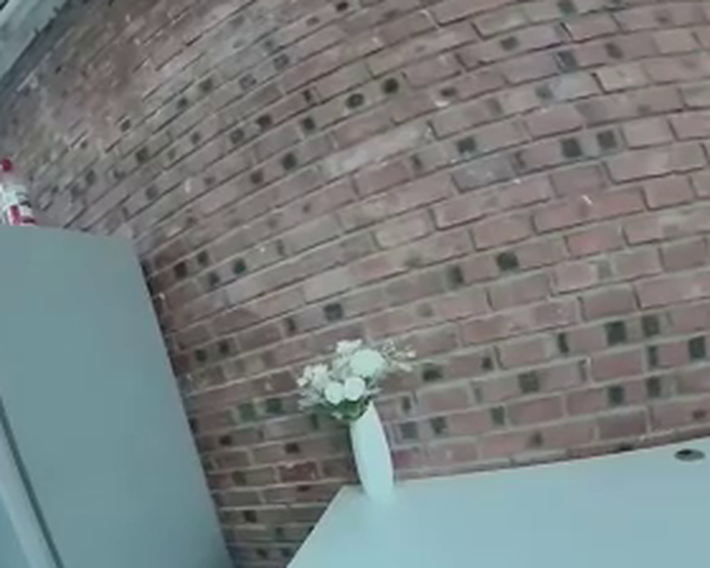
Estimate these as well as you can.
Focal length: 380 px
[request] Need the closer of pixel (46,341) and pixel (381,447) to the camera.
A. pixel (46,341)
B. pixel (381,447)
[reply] A. pixel (46,341)
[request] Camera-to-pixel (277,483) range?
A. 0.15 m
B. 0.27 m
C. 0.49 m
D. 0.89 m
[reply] D. 0.89 m
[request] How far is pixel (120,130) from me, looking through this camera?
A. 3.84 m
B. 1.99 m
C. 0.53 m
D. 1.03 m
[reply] D. 1.03 m
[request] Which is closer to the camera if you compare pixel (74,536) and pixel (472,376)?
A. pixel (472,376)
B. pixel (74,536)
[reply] B. pixel (74,536)
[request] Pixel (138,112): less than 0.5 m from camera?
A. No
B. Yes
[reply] A. No
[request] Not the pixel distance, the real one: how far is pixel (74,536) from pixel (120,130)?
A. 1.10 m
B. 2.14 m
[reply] A. 1.10 m
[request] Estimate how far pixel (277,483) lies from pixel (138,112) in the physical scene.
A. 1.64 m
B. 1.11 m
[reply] B. 1.11 m
